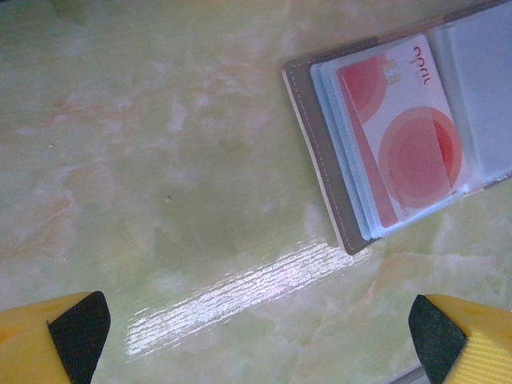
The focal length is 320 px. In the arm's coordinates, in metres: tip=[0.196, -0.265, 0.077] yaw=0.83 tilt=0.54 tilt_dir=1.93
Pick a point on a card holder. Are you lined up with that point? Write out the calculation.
Card holder: at (468, 40)
Going straight down, the gripper lands at: (226, 246)
Offset right in the picture ≈ 0.132 m
Offset up in the picture ≈ 0.112 m
Picture right, in the arm's axes = (cos(yaw), sin(yaw)) = (cos(0.83), sin(0.83)) = (0.675, 0.738)
Picture up, in the arm's axes = (-sin(yaw), cos(yaw)) = (-0.738, 0.675)
Move = offset right * picture right + offset up * picture up = 0.132 * (0.675, 0.738) + 0.112 * (-0.738, 0.675) = (0.006, 0.173) m
Goal = tip + move = (0.196, -0.265) + (0.006, 0.173) = (0.202, -0.092) m
Distance to move = sqrt(0.006^2 + 0.173^2) = 0.173 m
Lined up (within 0.02 m)? 0.173 >= 0.02, so no
